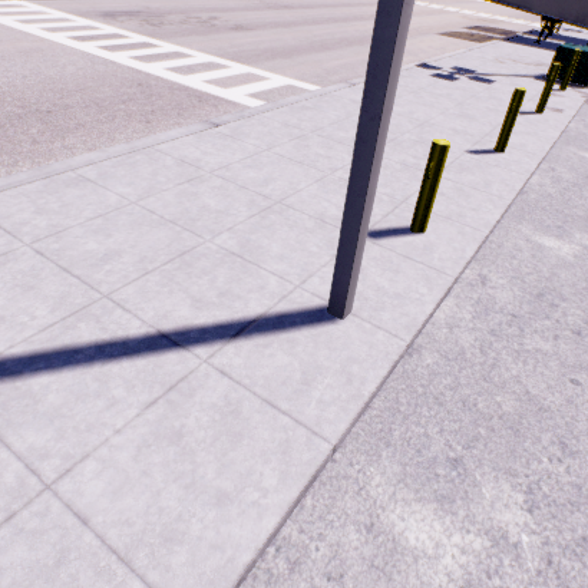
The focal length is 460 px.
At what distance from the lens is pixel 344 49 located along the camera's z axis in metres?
16.6

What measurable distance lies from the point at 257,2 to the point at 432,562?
96.1ft

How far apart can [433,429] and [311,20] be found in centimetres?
2326

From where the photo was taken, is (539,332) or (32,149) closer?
(539,332)

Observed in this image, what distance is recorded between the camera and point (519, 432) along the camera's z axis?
3.69 metres

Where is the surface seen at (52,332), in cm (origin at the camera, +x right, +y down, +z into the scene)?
(-198, 29, 397)

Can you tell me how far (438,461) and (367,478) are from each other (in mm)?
567

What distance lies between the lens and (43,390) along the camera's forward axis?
352 centimetres

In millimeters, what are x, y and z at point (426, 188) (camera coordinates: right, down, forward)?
(1606, -1278, 5335)

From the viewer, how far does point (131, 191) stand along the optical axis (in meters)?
5.95

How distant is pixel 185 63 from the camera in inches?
490

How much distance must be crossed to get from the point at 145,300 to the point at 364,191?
7.43 feet

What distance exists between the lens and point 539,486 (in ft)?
11.0

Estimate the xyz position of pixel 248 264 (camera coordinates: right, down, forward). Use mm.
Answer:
(-465, -332, 4919)

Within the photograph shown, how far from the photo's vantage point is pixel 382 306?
4554 millimetres

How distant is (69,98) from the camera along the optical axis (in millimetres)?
9305

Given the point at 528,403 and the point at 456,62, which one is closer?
the point at 528,403

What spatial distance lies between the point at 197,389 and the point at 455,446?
2.02m

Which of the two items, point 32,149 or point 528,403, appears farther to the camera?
point 32,149

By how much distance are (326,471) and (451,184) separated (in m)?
5.27

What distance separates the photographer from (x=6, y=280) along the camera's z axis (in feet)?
14.5

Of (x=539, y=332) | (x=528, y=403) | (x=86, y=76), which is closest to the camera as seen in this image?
(x=528, y=403)

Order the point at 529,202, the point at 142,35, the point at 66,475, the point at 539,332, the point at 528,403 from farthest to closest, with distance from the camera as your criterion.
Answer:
the point at 142,35 → the point at 529,202 → the point at 539,332 → the point at 528,403 → the point at 66,475
